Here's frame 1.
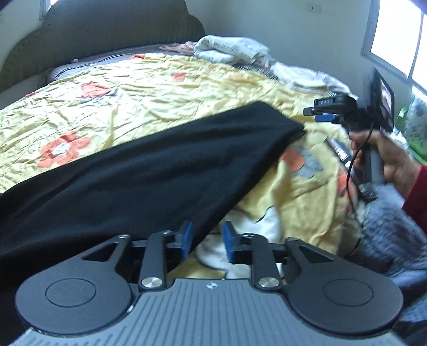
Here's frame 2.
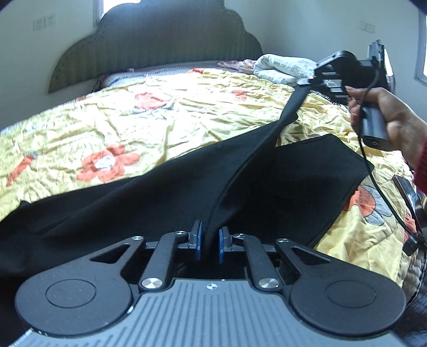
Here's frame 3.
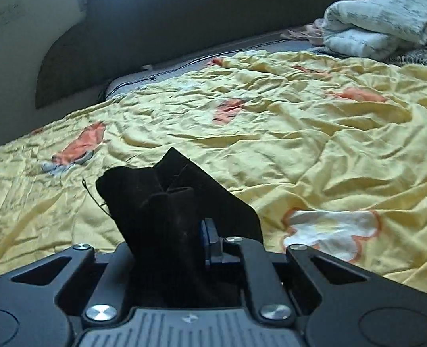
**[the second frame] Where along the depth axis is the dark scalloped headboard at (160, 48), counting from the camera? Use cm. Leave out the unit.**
124

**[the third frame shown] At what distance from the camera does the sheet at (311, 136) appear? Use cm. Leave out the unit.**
29

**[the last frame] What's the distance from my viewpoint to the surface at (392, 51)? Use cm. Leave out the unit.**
61

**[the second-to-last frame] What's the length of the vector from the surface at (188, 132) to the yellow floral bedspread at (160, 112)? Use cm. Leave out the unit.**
12

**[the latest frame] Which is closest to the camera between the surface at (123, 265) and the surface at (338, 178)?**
surface at (123, 265)

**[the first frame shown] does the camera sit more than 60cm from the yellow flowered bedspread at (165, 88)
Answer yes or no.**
No

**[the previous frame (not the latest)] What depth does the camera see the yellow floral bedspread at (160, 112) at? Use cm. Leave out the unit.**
41

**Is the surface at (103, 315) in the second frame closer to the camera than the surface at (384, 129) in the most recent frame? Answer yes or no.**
Yes

